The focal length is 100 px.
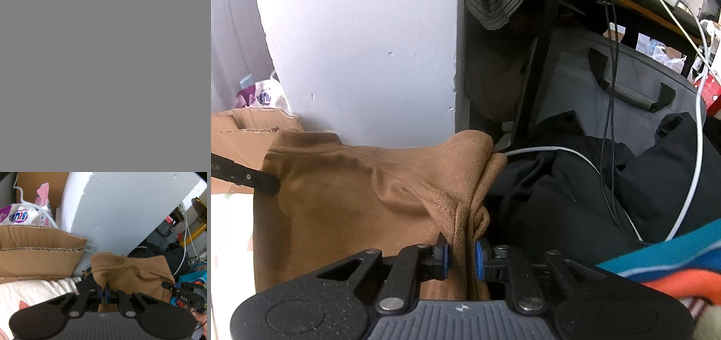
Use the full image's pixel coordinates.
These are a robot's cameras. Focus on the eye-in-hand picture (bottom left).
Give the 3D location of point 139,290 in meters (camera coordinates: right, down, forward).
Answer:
(0.081, 0.063, 0.198)

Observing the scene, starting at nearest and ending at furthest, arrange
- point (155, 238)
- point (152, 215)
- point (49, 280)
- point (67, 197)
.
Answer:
point (152, 215)
point (67, 197)
point (49, 280)
point (155, 238)

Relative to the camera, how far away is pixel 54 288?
0.888ft

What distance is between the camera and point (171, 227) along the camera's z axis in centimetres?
46.0

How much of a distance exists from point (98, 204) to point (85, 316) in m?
0.164

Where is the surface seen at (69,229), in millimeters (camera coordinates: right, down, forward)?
(-70, -68, 178)

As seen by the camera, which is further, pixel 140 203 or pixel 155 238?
pixel 155 238

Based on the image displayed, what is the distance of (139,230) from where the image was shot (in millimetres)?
229

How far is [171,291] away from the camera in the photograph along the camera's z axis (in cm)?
22.9

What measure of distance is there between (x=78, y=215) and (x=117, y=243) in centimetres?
13.9

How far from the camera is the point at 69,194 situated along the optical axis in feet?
0.665

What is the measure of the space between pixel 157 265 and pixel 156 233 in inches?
13.16

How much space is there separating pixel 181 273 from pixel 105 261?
0.425 m

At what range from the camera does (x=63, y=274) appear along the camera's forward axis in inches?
11.11

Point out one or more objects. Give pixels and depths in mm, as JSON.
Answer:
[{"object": "tan-brown soft knit garment", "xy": [130, 274], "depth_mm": 200}]

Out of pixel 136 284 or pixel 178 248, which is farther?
pixel 178 248

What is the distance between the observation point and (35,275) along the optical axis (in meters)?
0.257

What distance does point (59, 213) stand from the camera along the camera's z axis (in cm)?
35.5
